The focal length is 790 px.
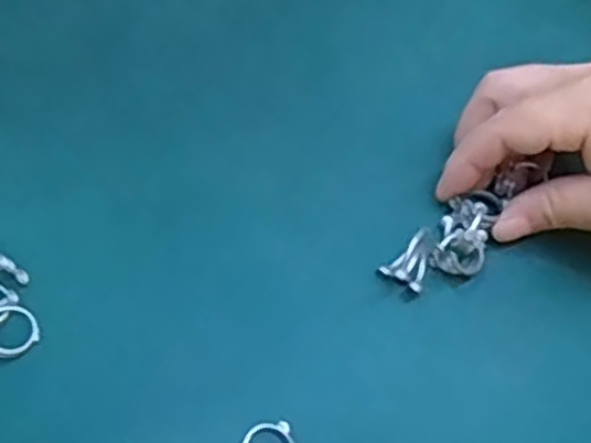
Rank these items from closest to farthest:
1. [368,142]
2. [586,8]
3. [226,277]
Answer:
1. [226,277]
2. [368,142]
3. [586,8]

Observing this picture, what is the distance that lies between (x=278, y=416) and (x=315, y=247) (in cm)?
7.5

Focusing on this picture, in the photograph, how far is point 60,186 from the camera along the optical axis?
0.341 m

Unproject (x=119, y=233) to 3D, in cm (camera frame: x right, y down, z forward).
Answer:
(-7.6, 0.5, 33.6)

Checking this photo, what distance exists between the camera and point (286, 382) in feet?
1.041

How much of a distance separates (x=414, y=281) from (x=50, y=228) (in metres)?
0.156

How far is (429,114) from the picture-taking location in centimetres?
37.8

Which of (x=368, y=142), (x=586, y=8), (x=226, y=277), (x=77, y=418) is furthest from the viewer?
(x=586, y=8)

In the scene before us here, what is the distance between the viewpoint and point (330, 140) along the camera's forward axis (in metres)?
0.368

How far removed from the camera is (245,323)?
325mm

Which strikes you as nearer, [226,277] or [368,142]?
[226,277]

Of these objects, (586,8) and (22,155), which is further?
(586,8)

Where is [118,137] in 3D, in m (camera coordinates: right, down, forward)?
(-0.081, -0.039, 0.357)

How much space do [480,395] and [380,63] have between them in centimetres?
16.5

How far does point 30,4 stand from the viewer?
1.248 feet

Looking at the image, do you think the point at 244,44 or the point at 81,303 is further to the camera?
the point at 244,44

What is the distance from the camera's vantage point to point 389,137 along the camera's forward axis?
0.371m

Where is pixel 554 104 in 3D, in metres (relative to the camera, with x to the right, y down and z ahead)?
(0.100, -0.045, 0.311)

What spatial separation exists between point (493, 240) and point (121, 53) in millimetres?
193

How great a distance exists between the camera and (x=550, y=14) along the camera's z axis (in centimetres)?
41.1

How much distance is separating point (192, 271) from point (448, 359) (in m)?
0.113

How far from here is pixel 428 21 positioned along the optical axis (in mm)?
400

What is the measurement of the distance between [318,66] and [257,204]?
81 millimetres
